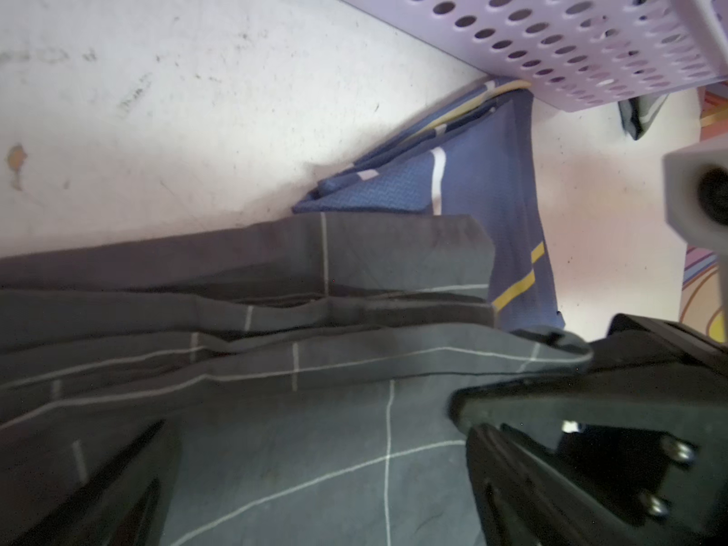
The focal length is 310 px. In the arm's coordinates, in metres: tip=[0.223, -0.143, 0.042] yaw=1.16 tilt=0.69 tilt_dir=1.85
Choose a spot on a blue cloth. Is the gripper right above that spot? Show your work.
Blue cloth: at (485, 141)
Spot straight below the gripper: (291, 412)
Error right in the picture ≈ 0.116 m
Error up in the picture ≈ 0.110 m
Picture right, in the arm's axes = (cos(yaw), sin(yaw)) = (cos(1.16), sin(1.16)) = (0.399, 0.917)
Picture up, in the arm's axes = (-sin(yaw), cos(yaw)) = (-0.917, 0.399)
Move = error right · picture right + error up · picture up = 0.116 · (0.399, 0.917) + 0.110 · (-0.917, 0.399) = (-0.055, 0.150) m
Goal = tip + move = (0.223, -0.143) + (-0.055, 0.150) = (0.168, 0.007) m
Distance to move = √((-0.055)² + 0.150²) = 0.160 m
Lined up (within 0.02 m)? 0.160 ≥ 0.02, so no
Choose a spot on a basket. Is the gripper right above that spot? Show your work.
Basket: at (600, 52)
Spot straight below the gripper: (291, 412)
Error right in the picture ≈ 0.147 m
Error up in the picture ≈ 0.145 m
Picture right, in the arm's axes = (cos(yaw), sin(yaw)) = (cos(1.16), sin(1.16)) = (0.399, 0.917)
Picture up, in the arm's axes = (-sin(yaw), cos(yaw)) = (-0.917, 0.399)
Move = error right · picture right + error up · picture up = 0.147 · (0.399, 0.917) + 0.145 · (-0.917, 0.399) = (-0.074, 0.193) m
Goal = tip + move = (0.223, -0.143) + (-0.074, 0.193) = (0.149, 0.050) m
Distance to move = √((-0.074)² + 0.193²) = 0.207 m
Lined up (within 0.02 m)? 0.207 ≥ 0.02, so no
